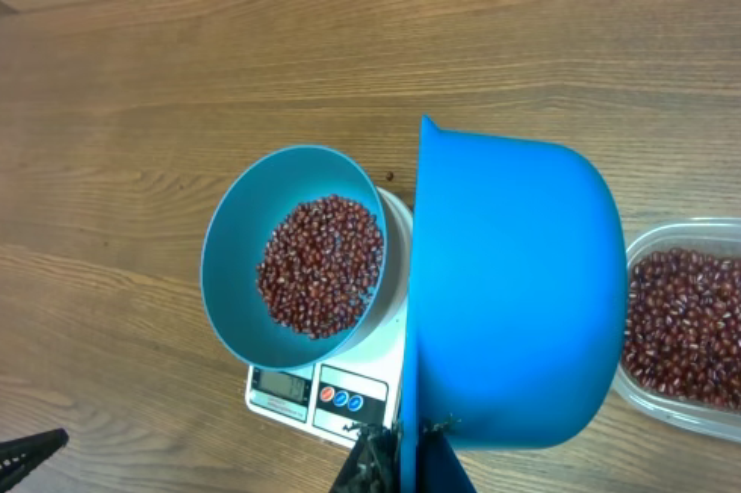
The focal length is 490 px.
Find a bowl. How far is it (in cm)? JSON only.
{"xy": [306, 173], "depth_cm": 39.4}
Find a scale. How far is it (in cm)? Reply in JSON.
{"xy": [336, 393], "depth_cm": 41.2}
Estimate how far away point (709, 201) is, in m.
0.342
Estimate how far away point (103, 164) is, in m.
0.629
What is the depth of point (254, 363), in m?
0.349
